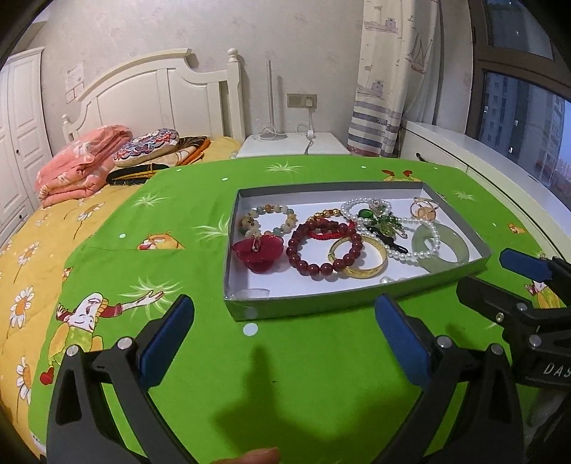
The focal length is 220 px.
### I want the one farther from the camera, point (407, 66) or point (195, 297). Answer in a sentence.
Between point (407, 66) and point (195, 297), the more distant from the lens is point (407, 66).

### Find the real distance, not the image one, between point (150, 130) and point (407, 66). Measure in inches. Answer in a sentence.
The actual distance between point (150, 130) and point (407, 66) is close to 57.7 inches.

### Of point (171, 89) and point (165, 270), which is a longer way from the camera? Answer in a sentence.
Looking at point (171, 89) and point (165, 270), the one further back is point (171, 89).

